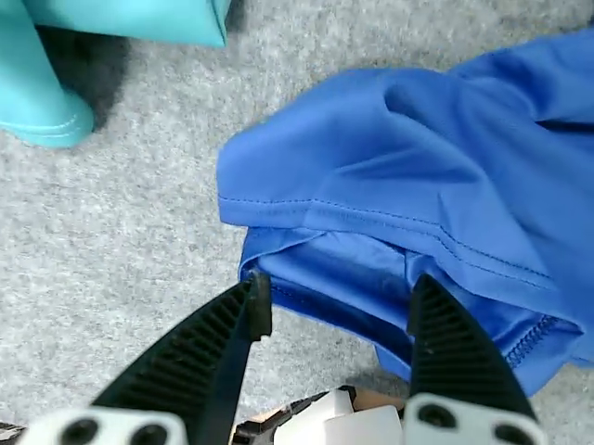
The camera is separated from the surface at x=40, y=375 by 251 mm.
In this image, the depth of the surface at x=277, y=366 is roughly 241 mm.
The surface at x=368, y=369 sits 238 mm from the camera.
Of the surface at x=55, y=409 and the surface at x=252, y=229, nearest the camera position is the surface at x=252, y=229.
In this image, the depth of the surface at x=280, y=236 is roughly 182 mm.
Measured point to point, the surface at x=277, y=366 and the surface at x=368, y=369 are 51 mm apart.
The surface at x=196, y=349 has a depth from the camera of 95 mm.
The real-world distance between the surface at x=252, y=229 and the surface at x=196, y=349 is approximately 97 mm.
